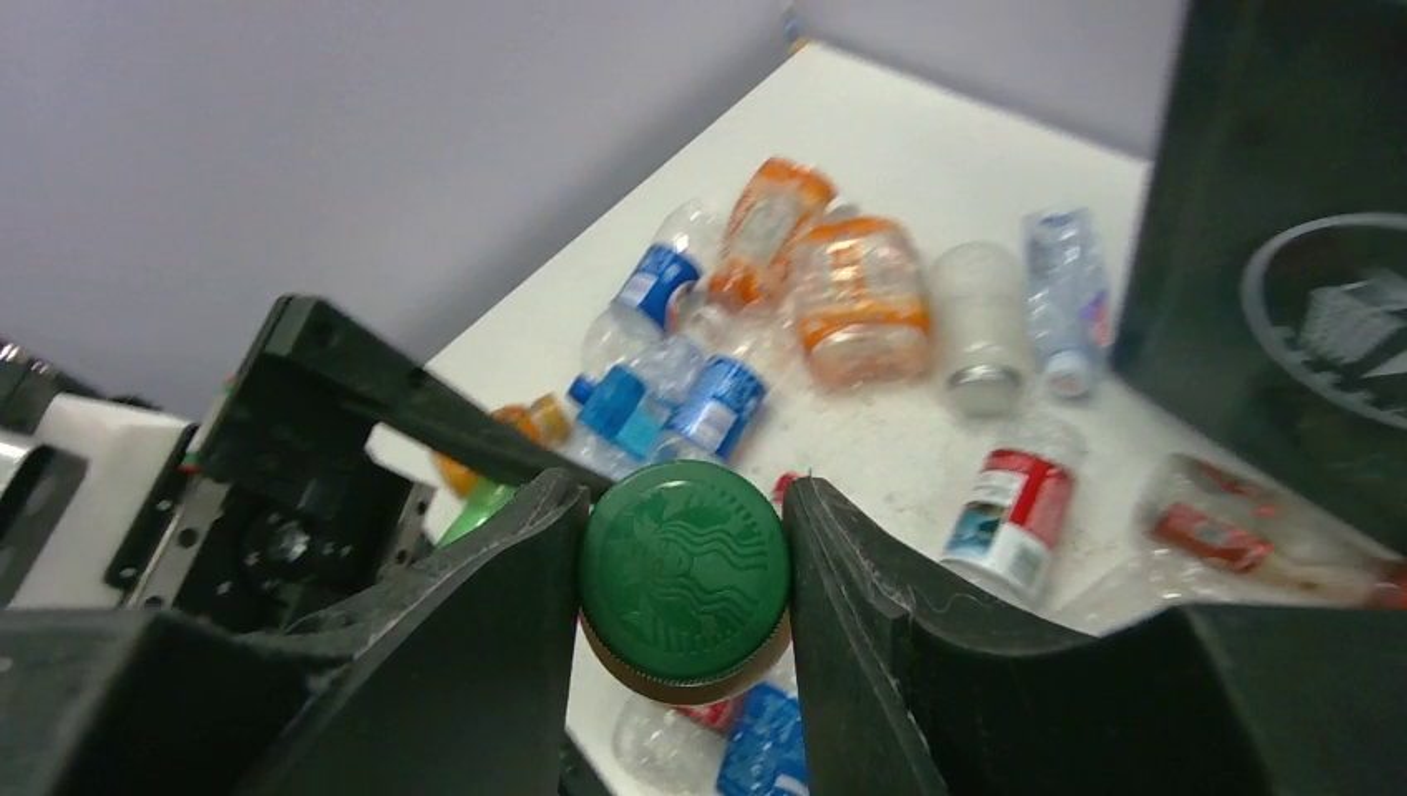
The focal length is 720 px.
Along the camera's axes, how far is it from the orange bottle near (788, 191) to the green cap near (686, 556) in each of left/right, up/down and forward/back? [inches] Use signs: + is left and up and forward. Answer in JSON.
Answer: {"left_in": 3.6, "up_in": -9.0, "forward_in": -23.1}
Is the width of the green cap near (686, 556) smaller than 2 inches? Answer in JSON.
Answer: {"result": true}
